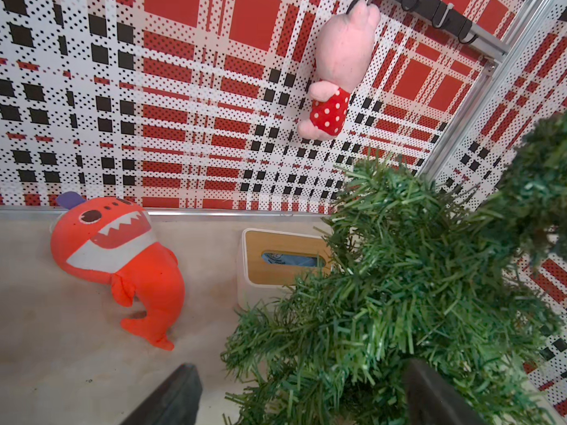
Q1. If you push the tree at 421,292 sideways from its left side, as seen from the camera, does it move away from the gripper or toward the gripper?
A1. away from the gripper

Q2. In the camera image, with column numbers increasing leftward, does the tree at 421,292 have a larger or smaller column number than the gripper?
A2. smaller

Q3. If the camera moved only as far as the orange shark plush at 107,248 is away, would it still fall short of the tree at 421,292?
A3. no

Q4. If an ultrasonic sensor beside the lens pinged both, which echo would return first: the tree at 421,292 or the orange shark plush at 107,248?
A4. the tree

